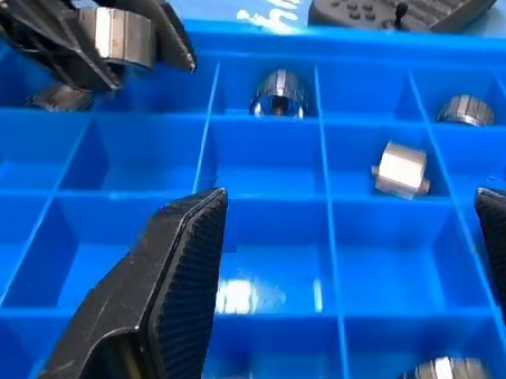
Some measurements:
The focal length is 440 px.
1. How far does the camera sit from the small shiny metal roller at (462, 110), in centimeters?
21.3
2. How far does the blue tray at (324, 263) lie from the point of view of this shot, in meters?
0.173
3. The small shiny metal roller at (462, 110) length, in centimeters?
2.4
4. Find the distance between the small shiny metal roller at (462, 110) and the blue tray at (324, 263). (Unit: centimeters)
10.4
